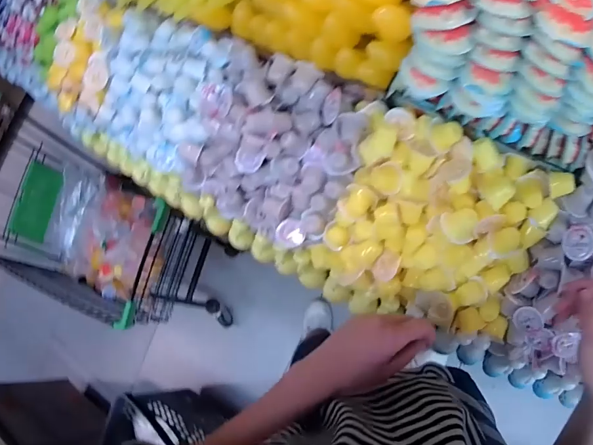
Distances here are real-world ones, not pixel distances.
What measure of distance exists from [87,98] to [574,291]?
916 mm

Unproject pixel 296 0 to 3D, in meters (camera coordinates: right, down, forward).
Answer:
(-0.008, -0.289, 0.474)

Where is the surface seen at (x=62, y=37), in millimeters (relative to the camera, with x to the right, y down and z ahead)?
(-572, -410, 766)

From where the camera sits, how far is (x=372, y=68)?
1.633ft

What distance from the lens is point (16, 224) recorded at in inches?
45.84

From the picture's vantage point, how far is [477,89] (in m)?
0.404

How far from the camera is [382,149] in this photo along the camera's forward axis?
1.820 feet

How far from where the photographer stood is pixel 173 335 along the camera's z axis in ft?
5.340

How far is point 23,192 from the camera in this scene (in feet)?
3.839

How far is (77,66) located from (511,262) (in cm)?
93.1

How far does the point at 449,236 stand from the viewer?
1.647 feet

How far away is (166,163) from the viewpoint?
28.26 inches

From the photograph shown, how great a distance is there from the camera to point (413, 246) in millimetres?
569

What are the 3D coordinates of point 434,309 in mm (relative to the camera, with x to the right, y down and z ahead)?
(204, 134, 572)
